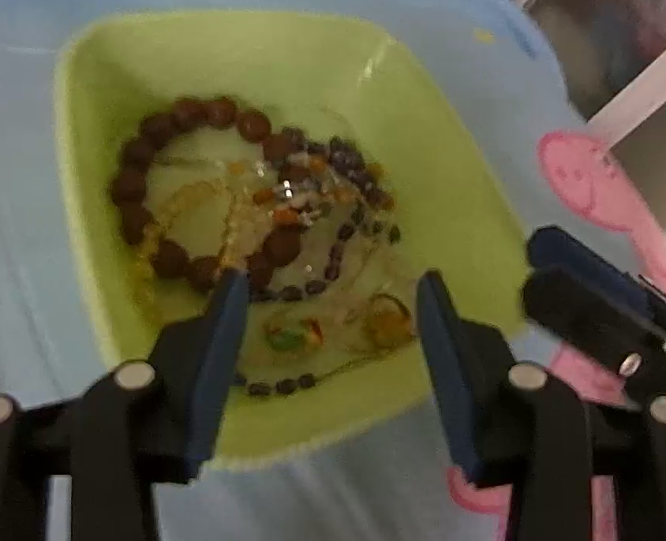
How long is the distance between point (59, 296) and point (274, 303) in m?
0.086

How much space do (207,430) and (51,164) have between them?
15.7 centimetres

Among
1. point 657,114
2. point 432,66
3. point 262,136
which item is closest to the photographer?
point 262,136

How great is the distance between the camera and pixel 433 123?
0.744ft

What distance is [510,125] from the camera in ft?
1.103

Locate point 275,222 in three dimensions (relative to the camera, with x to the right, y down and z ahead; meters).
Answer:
(-0.024, -0.019, 0.199)

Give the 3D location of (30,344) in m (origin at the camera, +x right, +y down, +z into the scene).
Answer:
(-0.110, 0.033, 0.155)

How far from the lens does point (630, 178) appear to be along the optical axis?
1.575ft

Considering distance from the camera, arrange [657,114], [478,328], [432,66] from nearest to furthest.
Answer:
1. [478,328]
2. [432,66]
3. [657,114]

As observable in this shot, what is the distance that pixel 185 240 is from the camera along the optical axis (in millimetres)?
186

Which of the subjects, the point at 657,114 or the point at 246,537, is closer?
the point at 246,537

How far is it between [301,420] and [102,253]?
0.082 meters

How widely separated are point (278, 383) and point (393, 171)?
126mm

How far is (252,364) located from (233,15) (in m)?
0.149

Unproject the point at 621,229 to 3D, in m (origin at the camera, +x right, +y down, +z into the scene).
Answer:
(0.234, -0.023, 0.346)

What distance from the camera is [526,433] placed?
74 millimetres

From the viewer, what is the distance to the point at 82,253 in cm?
12.7

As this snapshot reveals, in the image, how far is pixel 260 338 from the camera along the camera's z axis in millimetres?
192

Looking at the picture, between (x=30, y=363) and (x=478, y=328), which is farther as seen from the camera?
(x=30, y=363)

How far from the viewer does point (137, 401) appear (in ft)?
0.248

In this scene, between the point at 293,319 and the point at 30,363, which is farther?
the point at 293,319

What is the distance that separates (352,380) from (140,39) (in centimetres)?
16.2

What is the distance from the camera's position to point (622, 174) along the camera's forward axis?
1.273 feet
